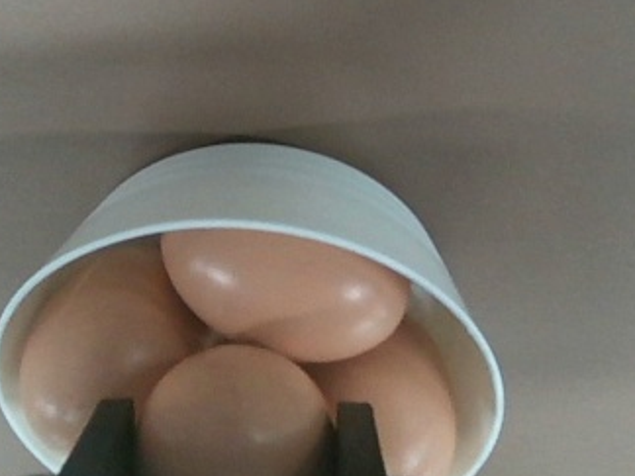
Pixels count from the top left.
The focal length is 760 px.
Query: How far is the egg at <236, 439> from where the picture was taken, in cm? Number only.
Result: 14.2
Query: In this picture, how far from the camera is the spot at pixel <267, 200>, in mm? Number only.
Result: 154
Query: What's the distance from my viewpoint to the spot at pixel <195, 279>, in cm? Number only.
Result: 16.6
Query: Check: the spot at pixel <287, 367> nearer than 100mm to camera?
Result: No
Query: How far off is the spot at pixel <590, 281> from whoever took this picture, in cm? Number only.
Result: 21.5
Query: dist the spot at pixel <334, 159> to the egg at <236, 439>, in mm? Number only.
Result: 76
